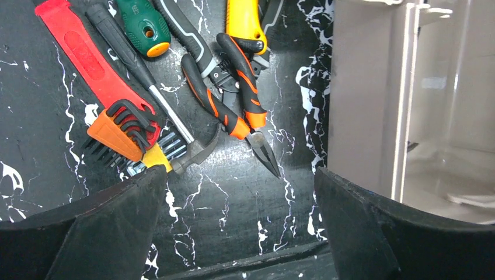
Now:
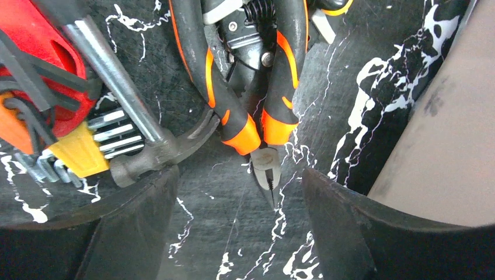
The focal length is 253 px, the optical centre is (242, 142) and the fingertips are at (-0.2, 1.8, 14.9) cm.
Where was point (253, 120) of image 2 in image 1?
[241, 118]
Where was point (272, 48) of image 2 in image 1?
[239, 79]
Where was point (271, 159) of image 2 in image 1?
[261, 139]
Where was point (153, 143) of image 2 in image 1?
[190, 143]
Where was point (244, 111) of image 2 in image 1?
[235, 114]
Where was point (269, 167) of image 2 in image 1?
[261, 144]
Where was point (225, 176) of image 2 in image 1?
[238, 160]
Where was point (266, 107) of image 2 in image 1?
[245, 108]
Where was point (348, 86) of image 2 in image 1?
[293, 87]
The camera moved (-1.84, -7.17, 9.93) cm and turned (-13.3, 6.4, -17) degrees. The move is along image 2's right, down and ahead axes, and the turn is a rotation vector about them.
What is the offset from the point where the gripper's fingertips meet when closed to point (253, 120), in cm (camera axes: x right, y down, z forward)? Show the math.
Match in image 1: (241, 118)
Lens distortion: small
Without the rotation = (241, 118) rotated by (13.3, -6.4, 17) degrees = (229, 53)
Shift in y = 53 − 120 = -67 px
Pixels from centre = 53 − 142 = -89 px
Depth = (focal length × move down − pixels from centre × move ahead) ÷ shift = (253 × (-7.17) − (-89) × 9.93) ÷ (-67) = (-1814.01 − (-883.77)) ÷ (-67) = -930.24 ÷ (-67) = 13.9 cm
Right of the camera = (x − centre x) × depth ÷ focal length = (253 − 242) × 13.9 ÷ 253 = 0.6 cm
Down from the camera = (y − centre y) × depth ÷ focal length = (120 − 142) × 13.9 ÷ 253 = -1.2 cm
Offset = (right, down, depth) − fingertips = (0.6, -1.2, 13.9) − (-0.2, 1.8, 14.9) = (0.8, -3.0, -1.0) cm
Between the fingers? no
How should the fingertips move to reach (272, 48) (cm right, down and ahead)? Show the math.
Match in image 1: (239, 79)
Lens distortion: small
Without the rotation = (239, 79) rotated by (13.3, -6.4, 17) degrees = (239, 10)
Shift in y = 10 − 48 = -38 px
Pixels from centre = 10 − 142 = -132 px
Depth = (focal length × move down − pixels from centre × move ahead) ÷ shift = (253 × (-7.17) − (-132) × 9.93) ÷ (-38) = (-1814.01 − (-1310.76)) ÷ (-38) = -503.25 ÷ (-38) = 13.2 cm
Right of the camera = (x − centre x) × depth ÷ focal length = (272 − 242) × 13.2 ÷ 253 = 1.6 cm
Down from the camera = (y − centre y) × depth ÷ focal length = (48 − 142) × 13.2 ÷ 253 = -4.9 cm
Offset = (right, down, depth) − fingertips = (1.6, -4.9, 13.2) − (-0.2, 1.8, 14.9) = (1.8, -6.7, -1.7) cm
Between the fingers? no
